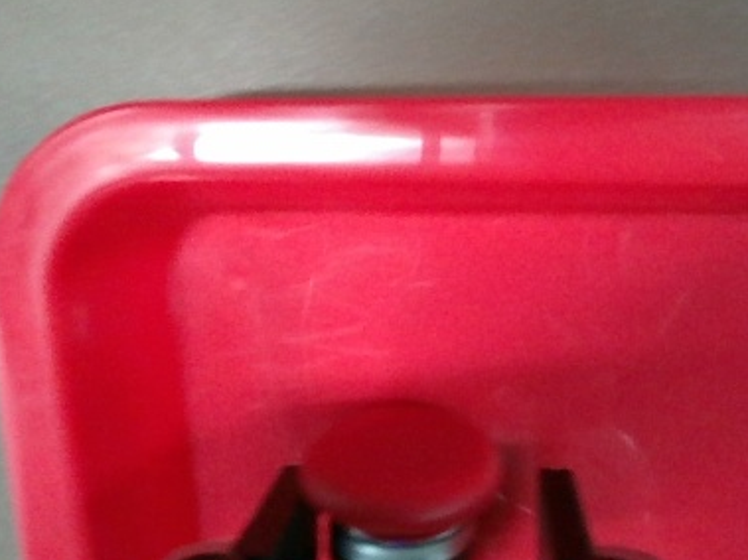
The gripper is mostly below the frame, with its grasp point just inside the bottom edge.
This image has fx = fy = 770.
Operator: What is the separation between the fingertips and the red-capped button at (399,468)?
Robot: approx 3.2 cm
